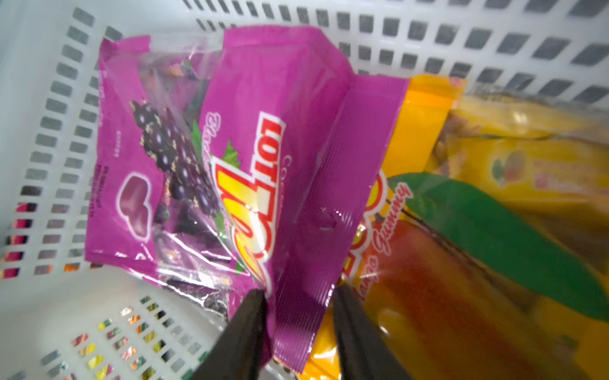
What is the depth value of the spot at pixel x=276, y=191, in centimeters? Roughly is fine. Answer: 8 cm
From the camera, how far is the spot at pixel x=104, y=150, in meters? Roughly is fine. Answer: 0.14 m
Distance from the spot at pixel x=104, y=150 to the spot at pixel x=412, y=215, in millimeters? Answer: 187 mm
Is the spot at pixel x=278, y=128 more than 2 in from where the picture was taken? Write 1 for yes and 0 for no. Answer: 1
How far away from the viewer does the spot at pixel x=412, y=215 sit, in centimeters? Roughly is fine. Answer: 9 cm
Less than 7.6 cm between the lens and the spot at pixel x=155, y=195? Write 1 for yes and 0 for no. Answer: 0
